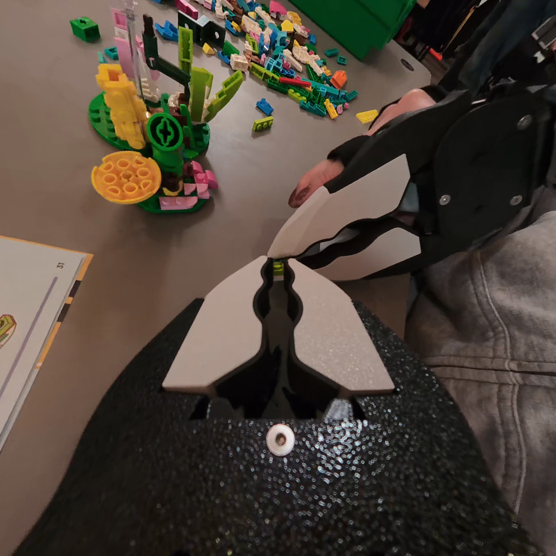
Question: Please determine how far apart point (80, 124) and point (482, 414) are. Give it in cm. A rough figure will do.
Answer: 32 cm

Question: Point (433, 18) or point (482, 414): which one is farther away from the camera?
Answer: point (433, 18)

Question: How far does the camera sit from point (80, 124)? Give it in cm. A rough figure will do.
Answer: 16 cm

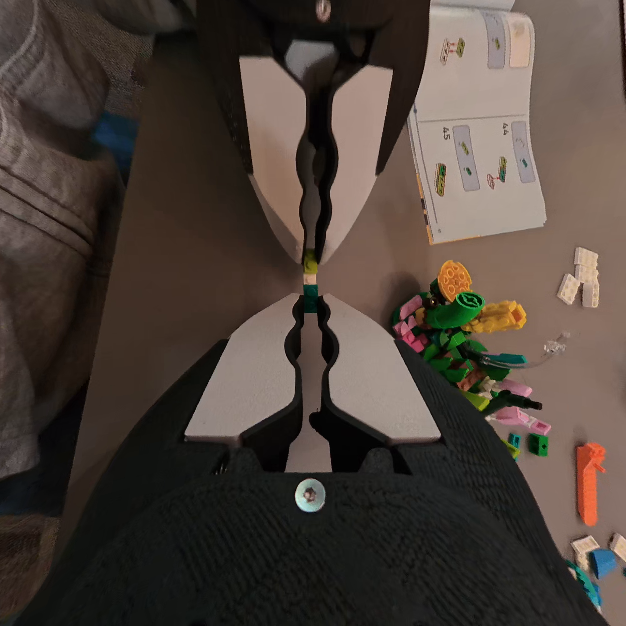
Question: Please determine how far apart point (257, 231) and point (81, 374) are. Give it in cm. A rough figure will do.
Answer: 19 cm

Question: Point (153, 335) or point (471, 233): which one is farther away from the camera?
Answer: point (471, 233)

Question: How far does the camera sit from point (81, 374)? Give it in cm. A rough figure will do.
Answer: 21 cm

